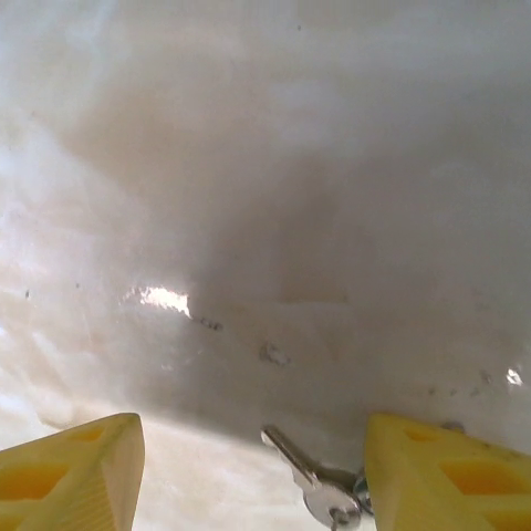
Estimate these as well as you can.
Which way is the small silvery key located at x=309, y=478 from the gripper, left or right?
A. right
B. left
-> A
